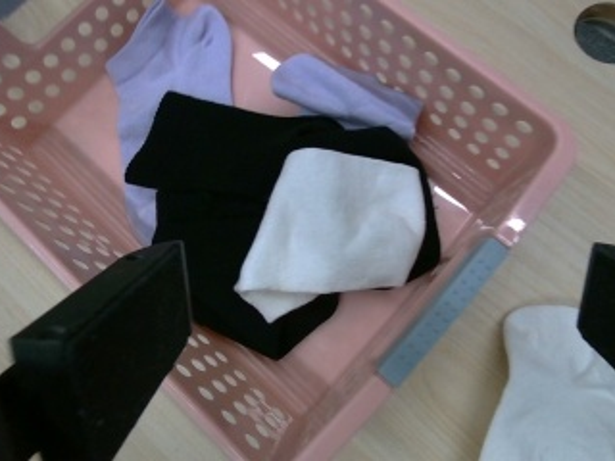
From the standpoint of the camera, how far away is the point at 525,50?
28.0 centimetres

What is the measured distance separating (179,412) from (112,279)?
0.22 meters

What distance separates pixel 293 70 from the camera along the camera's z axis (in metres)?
0.27

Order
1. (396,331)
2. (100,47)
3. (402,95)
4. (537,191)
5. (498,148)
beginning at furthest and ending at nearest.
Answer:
(100,47)
(402,95)
(498,148)
(396,331)
(537,191)

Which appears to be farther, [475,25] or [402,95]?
[475,25]

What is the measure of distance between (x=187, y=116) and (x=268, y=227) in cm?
11.1

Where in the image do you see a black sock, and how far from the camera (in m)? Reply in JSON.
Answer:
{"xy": [220, 164], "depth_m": 0.264}

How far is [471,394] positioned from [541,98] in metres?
0.20

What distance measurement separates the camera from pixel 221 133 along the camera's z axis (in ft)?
0.92

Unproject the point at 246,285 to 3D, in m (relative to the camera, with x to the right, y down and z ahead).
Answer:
(-0.031, 0.029, 0.221)

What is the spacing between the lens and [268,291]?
0.762 feet

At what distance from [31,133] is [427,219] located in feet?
0.90

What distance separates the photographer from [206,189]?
256 mm

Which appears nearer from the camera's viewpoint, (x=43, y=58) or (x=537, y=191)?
(x=537, y=191)

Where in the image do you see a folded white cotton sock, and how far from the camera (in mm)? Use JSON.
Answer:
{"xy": [335, 231], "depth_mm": 227}

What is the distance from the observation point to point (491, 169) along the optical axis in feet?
0.81

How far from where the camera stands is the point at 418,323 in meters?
0.17

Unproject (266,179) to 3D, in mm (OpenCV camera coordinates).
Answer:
(-24, -30, 249)

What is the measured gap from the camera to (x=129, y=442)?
263 mm
